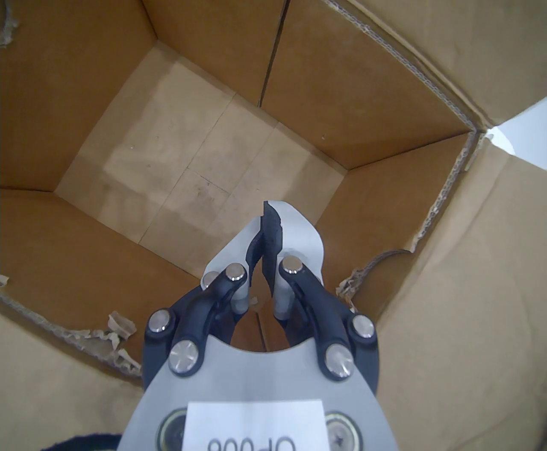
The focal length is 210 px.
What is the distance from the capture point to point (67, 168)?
0.756 feet

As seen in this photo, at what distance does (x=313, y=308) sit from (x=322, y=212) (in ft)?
0.684

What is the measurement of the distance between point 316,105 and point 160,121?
182 mm

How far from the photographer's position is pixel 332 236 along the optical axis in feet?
0.697

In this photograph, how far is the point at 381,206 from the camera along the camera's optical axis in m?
0.166

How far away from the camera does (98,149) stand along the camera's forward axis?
0.235 m

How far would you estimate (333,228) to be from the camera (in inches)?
8.71

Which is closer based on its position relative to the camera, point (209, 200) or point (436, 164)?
point (436, 164)

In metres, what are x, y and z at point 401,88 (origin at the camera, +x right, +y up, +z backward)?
(0.091, 0.087, -0.125)

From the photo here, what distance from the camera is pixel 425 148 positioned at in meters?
0.153

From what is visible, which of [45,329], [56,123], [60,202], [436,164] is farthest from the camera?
[60,202]

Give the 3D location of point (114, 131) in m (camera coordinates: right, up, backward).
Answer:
(-0.175, 0.106, -0.236)

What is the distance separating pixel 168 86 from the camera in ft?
0.786

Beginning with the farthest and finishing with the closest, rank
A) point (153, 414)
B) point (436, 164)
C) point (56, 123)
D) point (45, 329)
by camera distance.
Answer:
point (56, 123) → point (436, 164) → point (45, 329) → point (153, 414)

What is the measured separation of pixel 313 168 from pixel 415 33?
0.559 ft

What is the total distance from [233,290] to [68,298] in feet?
0.381

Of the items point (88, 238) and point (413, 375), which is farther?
point (88, 238)

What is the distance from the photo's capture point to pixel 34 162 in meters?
0.187

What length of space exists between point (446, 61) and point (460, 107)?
0.099ft

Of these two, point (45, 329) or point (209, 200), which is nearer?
point (45, 329)

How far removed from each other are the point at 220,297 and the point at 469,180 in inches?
6.25

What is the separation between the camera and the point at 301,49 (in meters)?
0.142

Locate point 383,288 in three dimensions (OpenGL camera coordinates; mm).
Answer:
(76, -43, -126)
